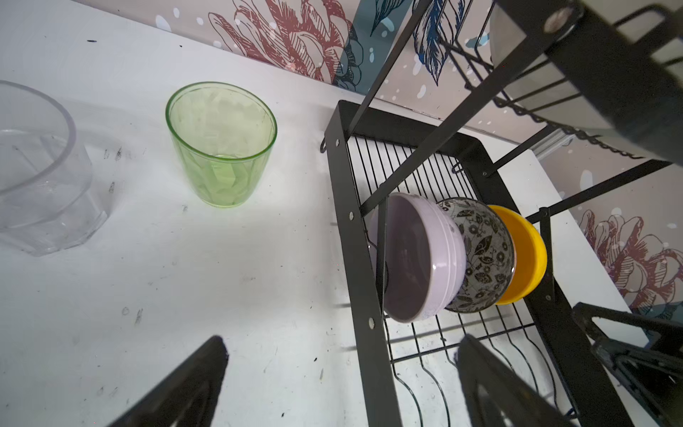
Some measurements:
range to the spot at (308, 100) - 0.397 metres
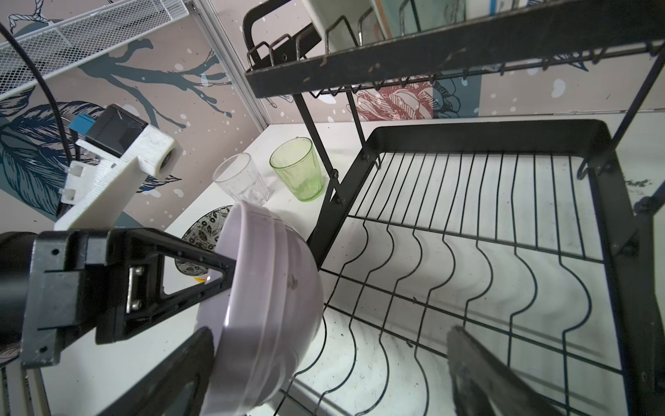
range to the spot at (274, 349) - 0.118 metres
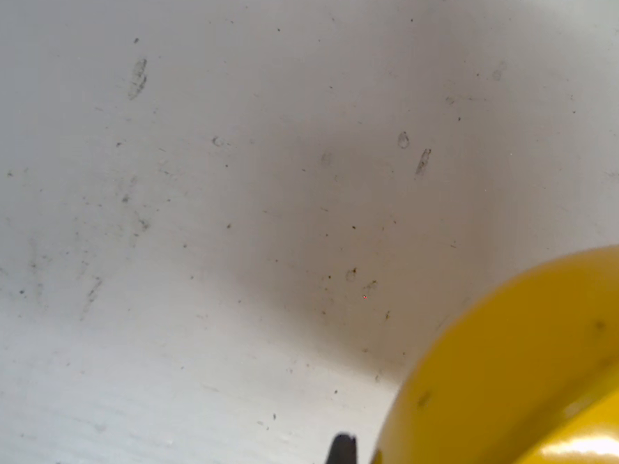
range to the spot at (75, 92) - 0.154 metres
